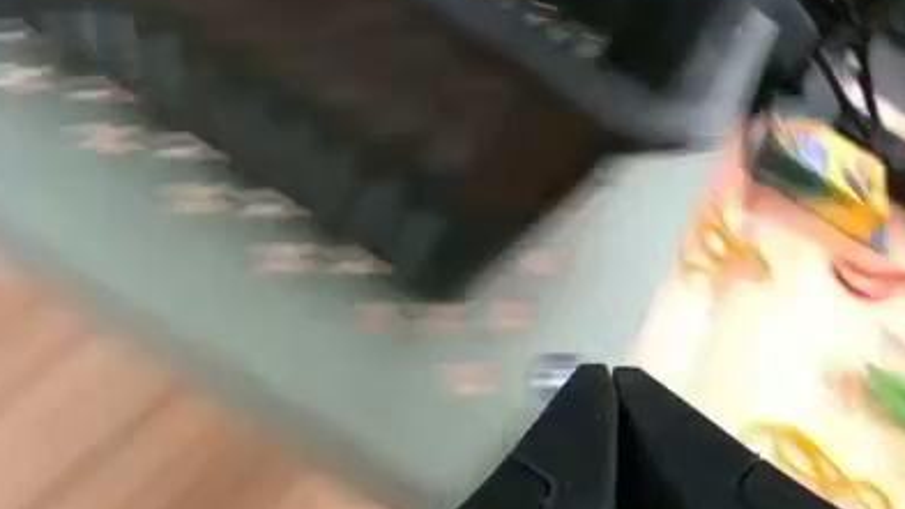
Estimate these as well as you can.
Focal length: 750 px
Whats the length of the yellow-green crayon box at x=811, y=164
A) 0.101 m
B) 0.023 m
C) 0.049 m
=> A) 0.101 m
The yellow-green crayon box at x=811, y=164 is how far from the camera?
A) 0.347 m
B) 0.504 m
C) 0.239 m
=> B) 0.504 m
